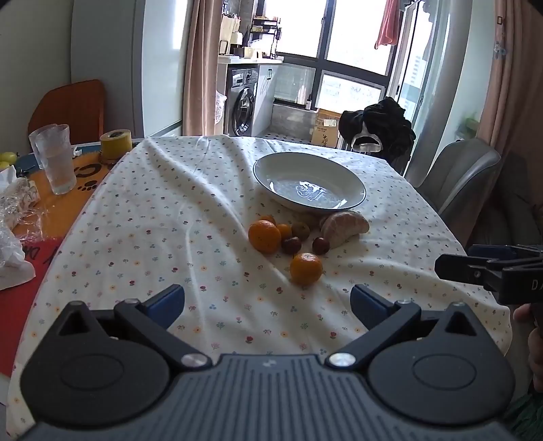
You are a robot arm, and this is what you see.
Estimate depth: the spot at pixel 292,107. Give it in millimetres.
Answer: It's about 2786 mm away.
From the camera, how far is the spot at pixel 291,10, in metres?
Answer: The spot at pixel 291,10 sits about 2.114 m away.
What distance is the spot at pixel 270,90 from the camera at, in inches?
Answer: The camera is 99.1 in from the spot at pixel 270,90.
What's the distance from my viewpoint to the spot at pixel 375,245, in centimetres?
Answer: The camera is 38.0 cm from the spot at pixel 375,245.
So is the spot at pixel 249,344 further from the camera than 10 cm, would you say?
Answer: Yes
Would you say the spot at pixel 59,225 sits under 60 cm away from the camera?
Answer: Yes
